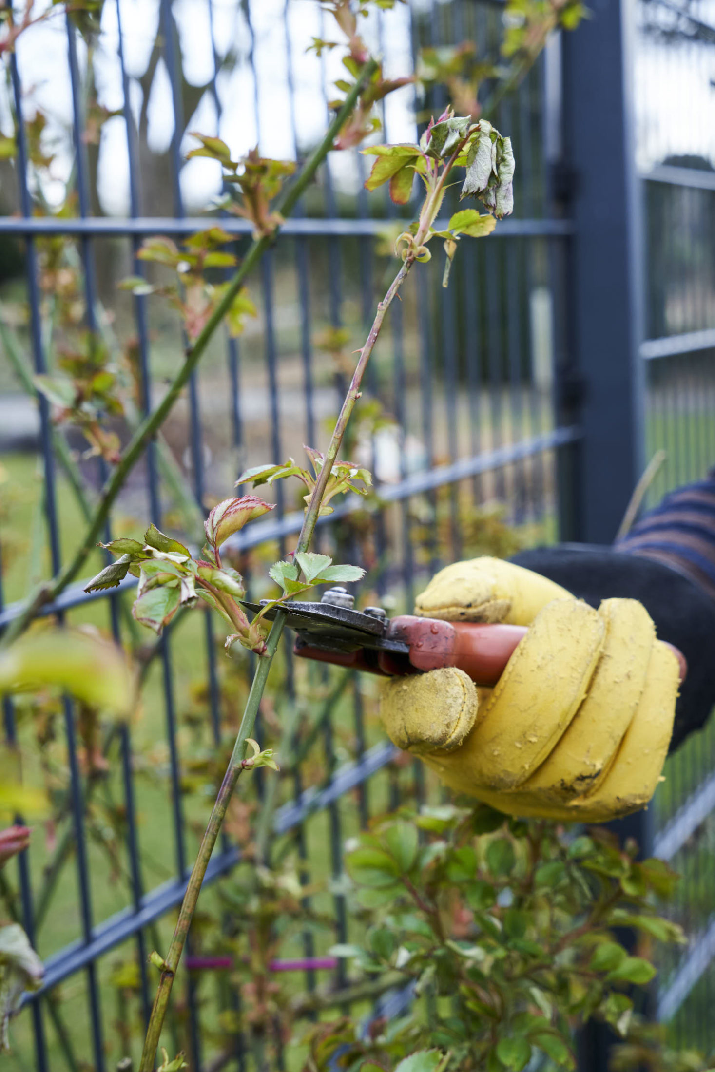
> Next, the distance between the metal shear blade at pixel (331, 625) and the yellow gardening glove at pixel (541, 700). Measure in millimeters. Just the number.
119
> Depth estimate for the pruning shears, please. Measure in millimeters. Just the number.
567
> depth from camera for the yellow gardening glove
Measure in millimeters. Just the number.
601
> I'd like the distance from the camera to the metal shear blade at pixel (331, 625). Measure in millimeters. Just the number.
524
